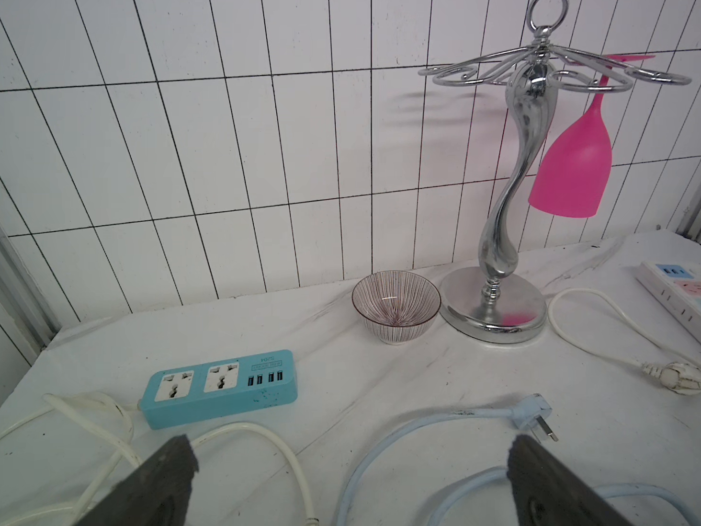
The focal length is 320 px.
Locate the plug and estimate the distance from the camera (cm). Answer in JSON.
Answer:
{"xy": [535, 411], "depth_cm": 32.9}

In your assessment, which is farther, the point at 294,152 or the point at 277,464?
the point at 294,152

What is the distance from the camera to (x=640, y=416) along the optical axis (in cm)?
33.6

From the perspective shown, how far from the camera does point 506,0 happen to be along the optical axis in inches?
16.22

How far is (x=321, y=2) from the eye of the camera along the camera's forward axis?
1.218ft

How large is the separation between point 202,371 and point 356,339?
189mm

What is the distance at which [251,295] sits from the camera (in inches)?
20.09

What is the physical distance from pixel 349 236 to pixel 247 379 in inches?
10.33

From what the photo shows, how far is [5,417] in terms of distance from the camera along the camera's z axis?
33.9cm

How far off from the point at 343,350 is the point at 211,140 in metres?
0.305

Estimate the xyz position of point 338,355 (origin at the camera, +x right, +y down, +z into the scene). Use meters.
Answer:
(-0.015, 0.110, 0.408)

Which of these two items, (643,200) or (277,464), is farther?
(643,200)

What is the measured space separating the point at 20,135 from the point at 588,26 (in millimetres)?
721

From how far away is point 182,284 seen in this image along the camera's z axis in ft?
1.608

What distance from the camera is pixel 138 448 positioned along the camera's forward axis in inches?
12.19

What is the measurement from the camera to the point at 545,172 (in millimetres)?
423

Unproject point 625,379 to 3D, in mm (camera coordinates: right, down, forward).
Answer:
(310, 124, 372)

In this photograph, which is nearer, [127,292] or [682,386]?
[682,386]
